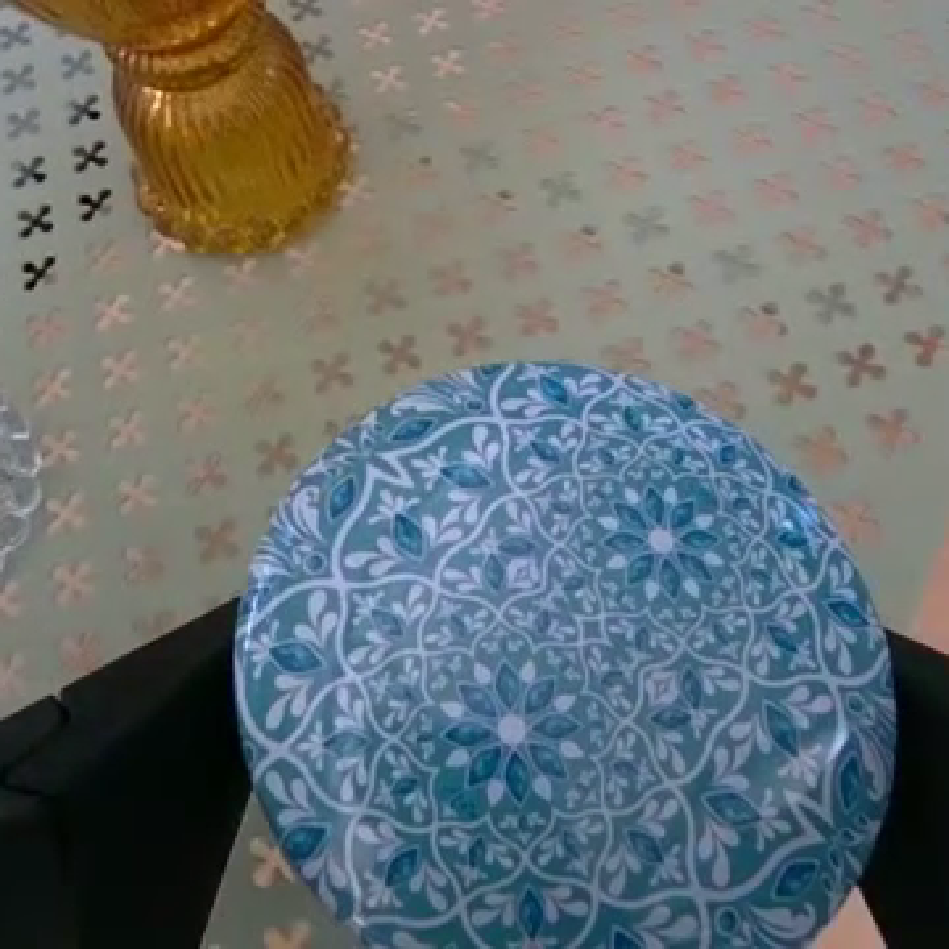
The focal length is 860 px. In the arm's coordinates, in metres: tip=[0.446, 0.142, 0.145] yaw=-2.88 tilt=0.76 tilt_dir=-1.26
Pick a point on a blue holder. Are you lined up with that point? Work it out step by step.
Blue holder: pixel (568, 657)
Where the gripper would land if lowered straight down: (524, 632)
Gap right in the image: about 0.003 m
Gap up in the image: about -0.010 m
Image right, in the arm's axes = (cos(yaw), sin(yaw)) = (cos(-2.88), sin(-2.88)) = (-0.966, -0.259)
Image up, in the arm's axes = (-sin(yaw), cos(yaw)) = (0.259, -0.966)
Move = gap right * image right + gap up * image up = 0.003 * (-0.966, -0.259) + (-0.010) * (0.259, -0.966) = (-0.005, 0.009) m
New position = tip + move = (0.446, 0.142) + (-0.005, 0.009) = (0.441, 0.151) m
Length of the move = sqrt((-0.005)^2 + 0.009^2) = 0.010 m
Lined up (within 0.02 m)? 0.010 < 0.02, so yes
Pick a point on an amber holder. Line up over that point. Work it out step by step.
Amber holder: pixel (214, 119)
Where the gripper would land if lowered straight down: (524, 632)
Gap right in the image: about -0.045 m
Gap up in the image: about 0.076 m
Image right, in the arm's axes = (cos(yaw), sin(yaw)) = (cos(-2.88), sin(-2.88)) = (-0.966, -0.259)
Image up, in the arm's axes = (-sin(yaw), cos(yaw)) = (0.259, -0.966)
Move = gap right * image right + gap up * image up = -0.045 * (-0.966, -0.259) + 0.076 * (0.259, -0.966) = (0.063, -0.062) m
New position = tip + move = (0.446, 0.142) + (0.063, -0.062) = (0.509, 0.080) m
Length of the move = sqrt(0.063^2 + (-0.062)^2) = 0.088 m
Lined up before the move (within 0.02 m)? 0.088 >= 0.02, so no
